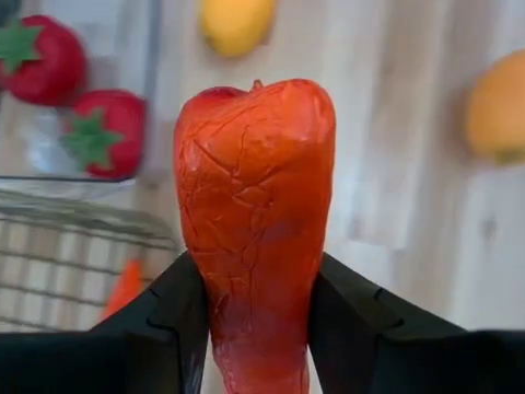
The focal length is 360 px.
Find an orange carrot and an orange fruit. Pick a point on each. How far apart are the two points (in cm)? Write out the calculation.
Orange carrot: at (256, 135), depth ≈ 6.8 cm
Orange fruit: at (516, 97), depth ≈ 22.5 cm
Gap in the image plane ≈ 19.1 cm
Depth gap = 22.5 - 6.8 = 15.7 cm
Total distance = sqrt(gap in the image plane^2 + depth gap^2) = sqrt(19.1^2 + 15.7^2) = 24.7 cm
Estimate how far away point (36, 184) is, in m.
0.309
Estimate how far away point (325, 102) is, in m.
0.069
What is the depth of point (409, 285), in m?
0.268
